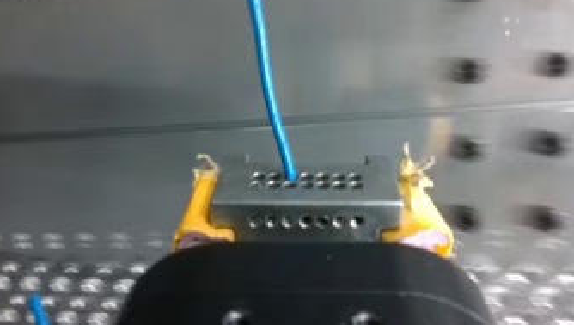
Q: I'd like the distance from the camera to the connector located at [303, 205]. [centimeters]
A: 11.1 cm
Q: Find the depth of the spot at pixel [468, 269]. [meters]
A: 0.220 m
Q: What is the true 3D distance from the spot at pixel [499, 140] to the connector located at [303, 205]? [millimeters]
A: 125 mm
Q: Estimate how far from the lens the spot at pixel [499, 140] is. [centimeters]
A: 20.4 cm
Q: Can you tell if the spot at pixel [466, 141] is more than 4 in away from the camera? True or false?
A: true
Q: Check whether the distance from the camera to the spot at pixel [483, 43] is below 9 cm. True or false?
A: false
